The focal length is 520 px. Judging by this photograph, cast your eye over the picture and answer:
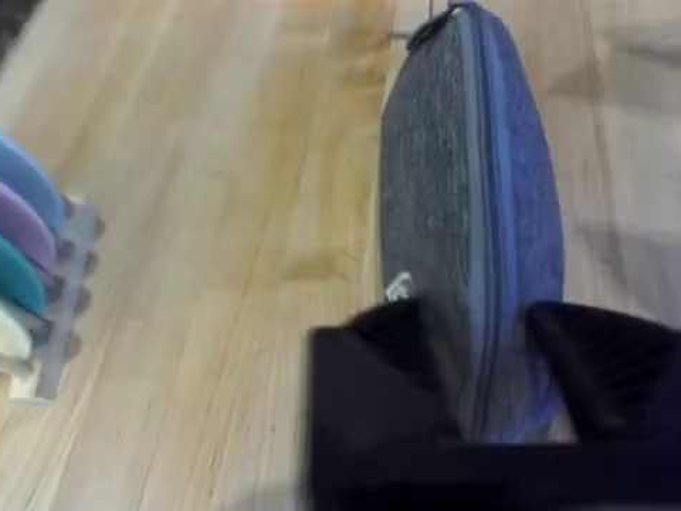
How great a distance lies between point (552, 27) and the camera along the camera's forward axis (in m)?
0.35

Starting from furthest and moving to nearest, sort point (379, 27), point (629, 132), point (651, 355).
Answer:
point (379, 27)
point (629, 132)
point (651, 355)

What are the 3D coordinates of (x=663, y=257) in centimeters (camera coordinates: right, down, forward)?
(16.8, 0.1, 26.2)

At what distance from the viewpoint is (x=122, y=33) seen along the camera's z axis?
1.417 feet

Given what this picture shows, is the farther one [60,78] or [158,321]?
[60,78]

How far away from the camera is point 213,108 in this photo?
0.37 metres

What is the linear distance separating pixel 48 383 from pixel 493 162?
0.828ft

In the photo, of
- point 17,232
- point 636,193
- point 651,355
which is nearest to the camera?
point 651,355

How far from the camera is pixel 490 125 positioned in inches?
8.15

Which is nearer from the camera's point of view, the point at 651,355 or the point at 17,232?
the point at 651,355

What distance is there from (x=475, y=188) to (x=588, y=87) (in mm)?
181

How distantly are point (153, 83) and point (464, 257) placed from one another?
302mm

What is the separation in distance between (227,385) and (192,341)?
0.111 feet

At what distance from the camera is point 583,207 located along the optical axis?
0.28 m

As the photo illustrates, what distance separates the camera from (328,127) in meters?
0.34

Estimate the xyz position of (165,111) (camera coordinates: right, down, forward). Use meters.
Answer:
(-0.125, -0.103, 0.378)

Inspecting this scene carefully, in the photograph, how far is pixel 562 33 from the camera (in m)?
0.35

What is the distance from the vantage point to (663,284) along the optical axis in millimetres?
255

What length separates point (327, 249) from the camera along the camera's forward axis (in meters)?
0.30

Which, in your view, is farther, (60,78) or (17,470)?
(60,78)

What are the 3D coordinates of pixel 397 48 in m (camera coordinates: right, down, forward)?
(0.041, -0.147, 0.370)

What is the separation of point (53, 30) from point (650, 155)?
0.47 metres

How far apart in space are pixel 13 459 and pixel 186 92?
0.839ft
